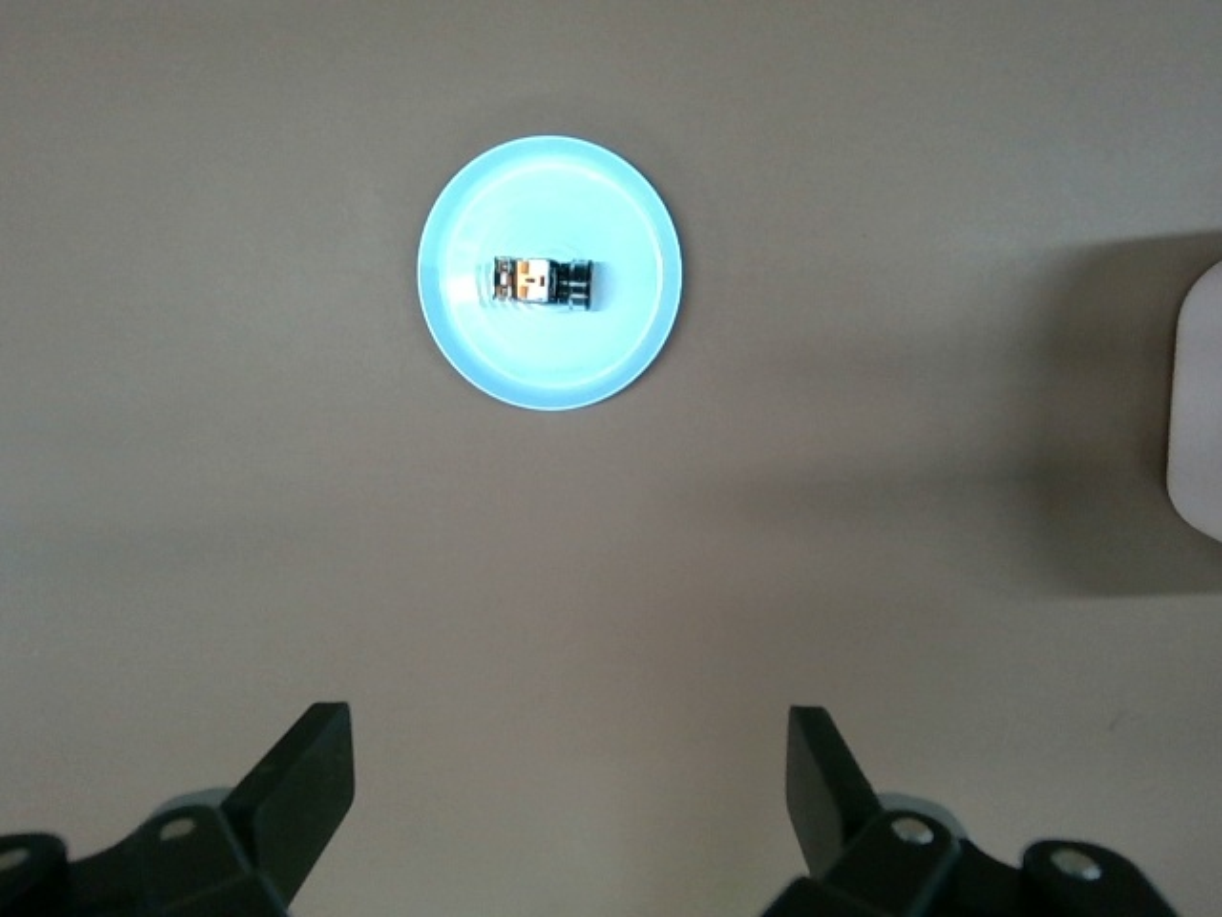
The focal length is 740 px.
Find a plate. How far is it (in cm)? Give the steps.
Location: (558, 199)
Edges: (549, 136), (549, 409)
Size in the image = 409 − 136 = 273 px
Real size ≈ 18.5 cm
Depth = focal length × real size / size in the image = 740 × 18.5 / 273 = 50.1 cm
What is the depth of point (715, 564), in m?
0.564
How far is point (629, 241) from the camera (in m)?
0.515
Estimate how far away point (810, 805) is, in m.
0.133
